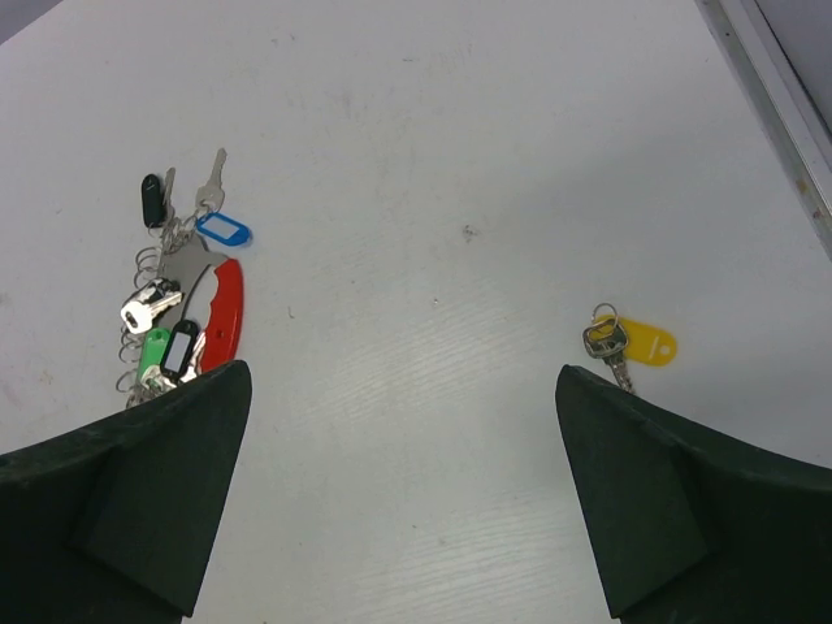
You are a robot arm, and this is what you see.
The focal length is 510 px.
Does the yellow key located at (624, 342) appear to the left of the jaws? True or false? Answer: false
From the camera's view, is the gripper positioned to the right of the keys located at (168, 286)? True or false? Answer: true
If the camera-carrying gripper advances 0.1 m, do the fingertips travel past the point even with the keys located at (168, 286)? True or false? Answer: false
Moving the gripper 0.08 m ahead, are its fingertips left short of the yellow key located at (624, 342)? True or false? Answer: true
